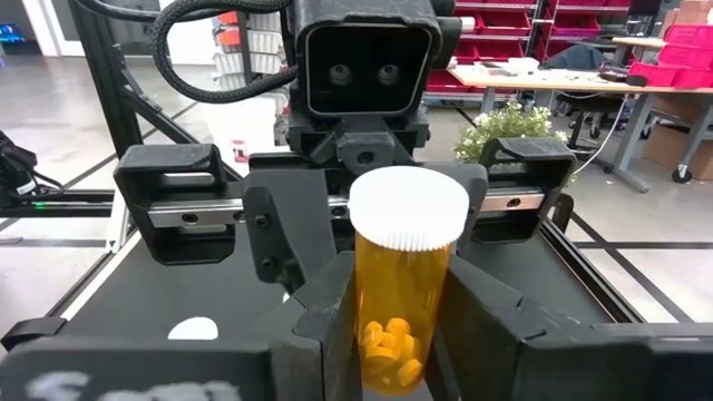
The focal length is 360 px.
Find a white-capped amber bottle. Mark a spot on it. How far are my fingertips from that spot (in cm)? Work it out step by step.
Where the fingertips would meet: at (393, 263), depth ≈ 10.9 cm
White-capped amber bottle: at (407, 199), depth ≈ 7.9 cm
Ahead = object depth − fingertip depth = 7.9 − 10.9 = -3.0 cm
Right of the fingertips ≈ 0.0 cm
Down from the fingertips ≈ -1.9 cm
Total distance = √(ahead² + right² + down²) = √((-3.0)² + 0.0² + (-1.9)²) = 3.6 cm
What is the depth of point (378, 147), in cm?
13.4
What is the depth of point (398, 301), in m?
0.082
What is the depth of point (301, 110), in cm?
14.5
